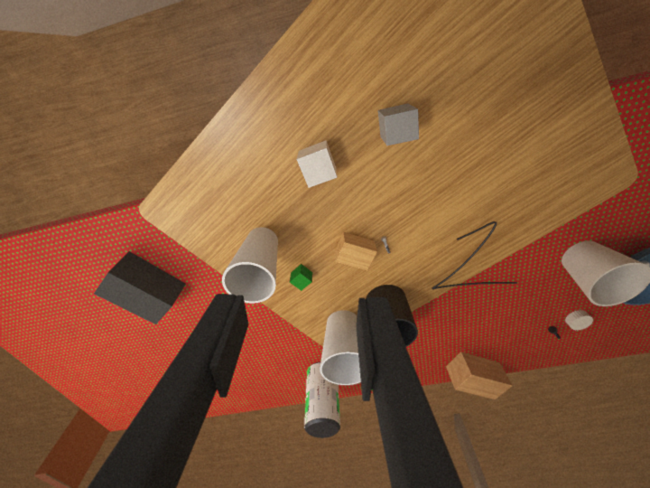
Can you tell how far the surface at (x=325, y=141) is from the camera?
around 37.4 centimetres
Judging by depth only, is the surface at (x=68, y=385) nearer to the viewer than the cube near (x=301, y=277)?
no
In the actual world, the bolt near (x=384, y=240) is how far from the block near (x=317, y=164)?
around 16.7 centimetres
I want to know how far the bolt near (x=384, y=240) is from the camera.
around 45.2 centimetres
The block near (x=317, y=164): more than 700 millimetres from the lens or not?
no
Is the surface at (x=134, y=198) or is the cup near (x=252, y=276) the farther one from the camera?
the surface at (x=134, y=198)
